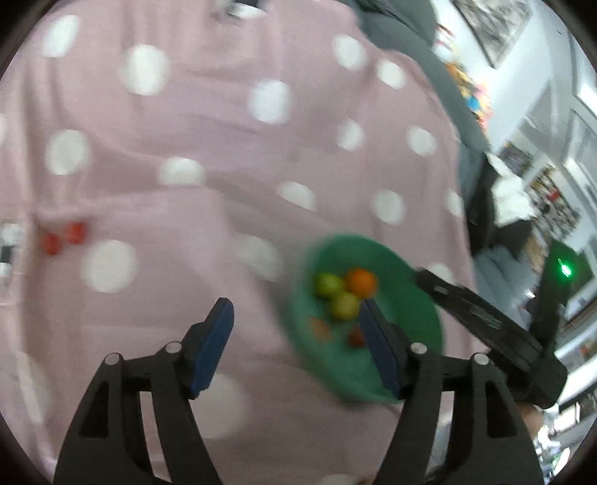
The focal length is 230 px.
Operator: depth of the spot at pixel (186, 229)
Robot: 26.2cm
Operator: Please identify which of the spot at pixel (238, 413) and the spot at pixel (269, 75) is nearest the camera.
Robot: The spot at pixel (238, 413)
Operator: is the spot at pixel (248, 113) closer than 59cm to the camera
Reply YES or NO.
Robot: YES
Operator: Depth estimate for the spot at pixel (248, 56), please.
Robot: 23.4cm
